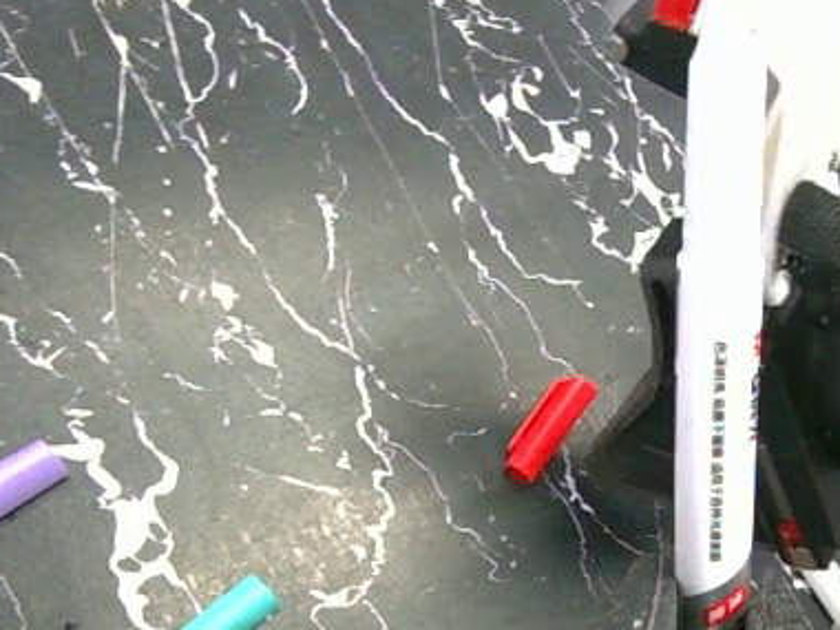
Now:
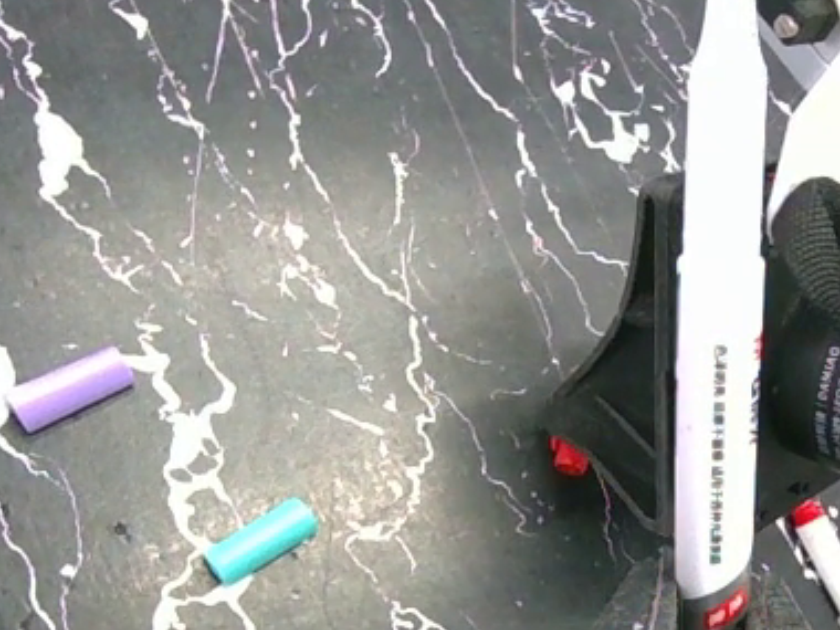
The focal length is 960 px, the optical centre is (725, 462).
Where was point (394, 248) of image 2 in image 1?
[331, 296]
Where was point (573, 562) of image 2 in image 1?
[550, 604]
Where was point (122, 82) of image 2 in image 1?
[20, 153]
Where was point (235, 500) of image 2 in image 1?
[190, 584]
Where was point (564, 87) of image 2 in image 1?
[496, 101]
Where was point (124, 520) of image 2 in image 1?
[74, 620]
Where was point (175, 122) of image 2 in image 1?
[83, 189]
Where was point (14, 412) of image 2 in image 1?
out of view
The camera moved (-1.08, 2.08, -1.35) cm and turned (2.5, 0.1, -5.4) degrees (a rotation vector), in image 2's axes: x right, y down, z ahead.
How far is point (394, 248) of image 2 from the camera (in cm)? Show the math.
Same point in image 1: (331, 296)
Lens distortion: small
Corrected for the turn = (331, 296) rotated by (-2.5, -0.1, 5.4) degrees = (347, 303)
Shift in y = 303 - 248 = 55 px
Pixels from centre = 303 - 462 = -159 px
Depth = (focal length * move down - pixels from centre * move ahead) / shift = (960 * 2.08 - (-159) * (-1.35)) / 55 = (1996.8 - 214.65) / 55 = 1782.15 / 55 = 32.4 cm
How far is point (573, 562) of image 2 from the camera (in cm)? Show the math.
Same point in image 1: (550, 604)
Lens distortion: small
Corrected for the turn = (550, 604) rotated by (-2.5, -0.1, 5.4) degrees = (532, 630)
Shift in y = 630 - 562 = 68 px
Pixels from centre = 630 - 462 = 168 px
Depth = (focal length * move down - pixels from centre * move ahead) / shift = (960 * 2.08 - 168 * (-1.35)) / 68 = (1996.8 - (-226.8)) / 68 = 2223.6 / 68 = 32.7 cm
